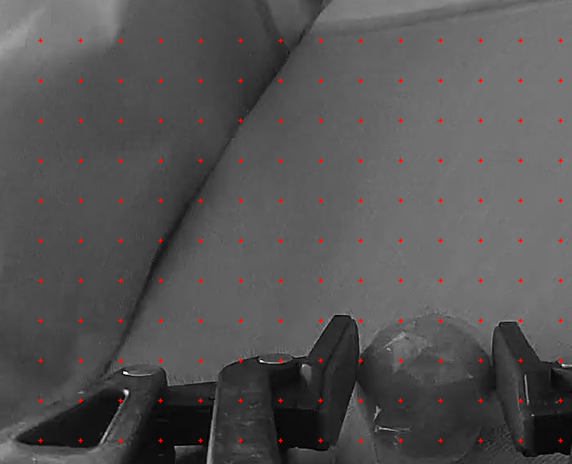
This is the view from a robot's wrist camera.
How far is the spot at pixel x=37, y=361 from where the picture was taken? approximately 22.6 centimetres
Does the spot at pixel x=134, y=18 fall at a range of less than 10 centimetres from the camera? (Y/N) N
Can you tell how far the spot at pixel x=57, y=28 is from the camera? approximately 23.3 centimetres
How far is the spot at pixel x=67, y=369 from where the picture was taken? approximately 23.6 centimetres
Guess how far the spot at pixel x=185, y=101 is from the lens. approximately 28.0 centimetres
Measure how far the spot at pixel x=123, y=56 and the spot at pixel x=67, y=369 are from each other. approximately 12.8 centimetres
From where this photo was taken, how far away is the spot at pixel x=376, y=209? approximately 24.6 centimetres
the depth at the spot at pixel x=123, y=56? approximately 24.5 centimetres
